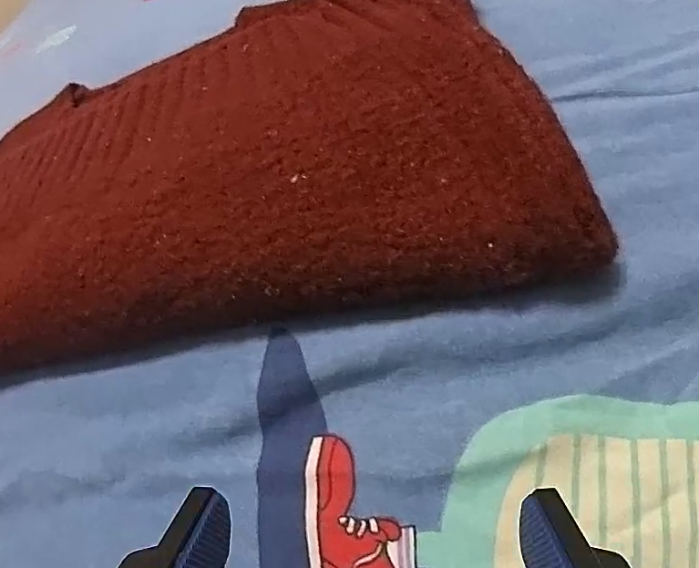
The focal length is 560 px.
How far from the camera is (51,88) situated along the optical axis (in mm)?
489

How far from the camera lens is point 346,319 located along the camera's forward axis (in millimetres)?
186

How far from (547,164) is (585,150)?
0.055 m

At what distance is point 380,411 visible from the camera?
164mm

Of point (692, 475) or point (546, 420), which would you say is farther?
point (546, 420)

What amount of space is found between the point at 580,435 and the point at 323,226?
100 mm

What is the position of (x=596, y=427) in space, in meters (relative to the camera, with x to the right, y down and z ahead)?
(0.067, 0.038, 0.140)

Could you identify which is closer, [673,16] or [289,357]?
[289,357]

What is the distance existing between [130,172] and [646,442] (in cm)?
22.6

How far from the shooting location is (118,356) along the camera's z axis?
0.214 meters

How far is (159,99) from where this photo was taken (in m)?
0.282

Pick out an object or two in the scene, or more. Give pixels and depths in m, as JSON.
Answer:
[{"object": "dark red knit sweater", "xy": [244, 180], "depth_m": 0.198}]

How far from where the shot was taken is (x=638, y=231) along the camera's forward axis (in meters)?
0.172

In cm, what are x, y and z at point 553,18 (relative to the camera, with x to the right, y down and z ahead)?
(10.9, -15.0, 27.4)

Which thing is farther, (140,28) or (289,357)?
(140,28)

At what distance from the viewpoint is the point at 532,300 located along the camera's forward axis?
0.169 metres

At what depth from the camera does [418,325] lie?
0.579ft

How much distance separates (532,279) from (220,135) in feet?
0.451
